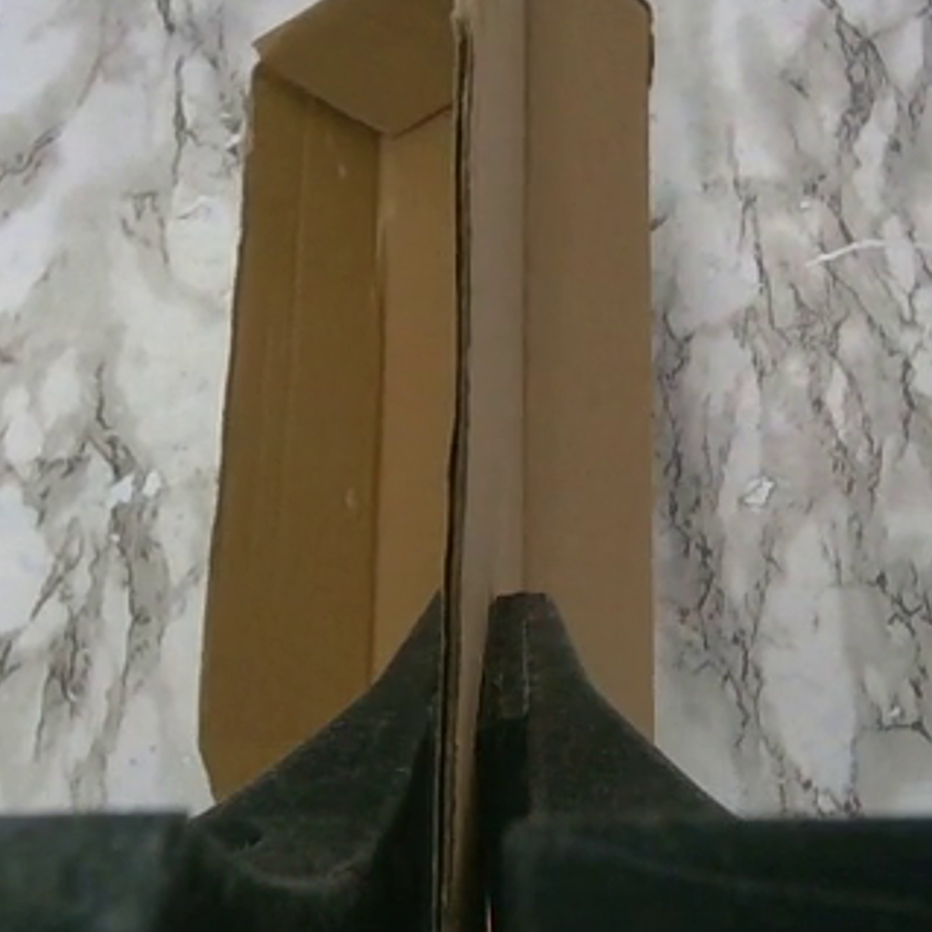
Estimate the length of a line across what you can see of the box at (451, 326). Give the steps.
True size: about 10.1 cm
Opposite edges: (236, 320), (651, 332)
Apparent size = sqrt((651 - 236)^2 + (332 - 320)^2) = 415 px
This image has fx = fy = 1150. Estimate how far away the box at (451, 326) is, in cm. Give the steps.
Depth = focal length * true size / apparent size = 1150 * 10.1 / 415 = 28.0 cm
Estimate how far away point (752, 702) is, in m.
0.329
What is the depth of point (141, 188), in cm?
39.1
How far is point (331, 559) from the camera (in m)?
0.285
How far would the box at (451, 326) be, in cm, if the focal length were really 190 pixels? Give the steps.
Depth = focal length * true size / apparent size = 190 * 10.1 / 415 = 4.6 cm
